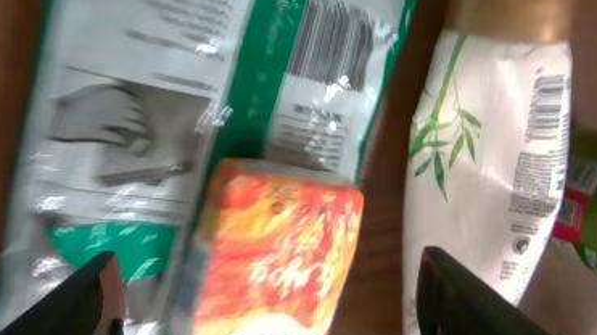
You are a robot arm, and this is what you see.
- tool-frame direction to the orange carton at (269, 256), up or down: down
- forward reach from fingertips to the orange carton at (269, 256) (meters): 0.066
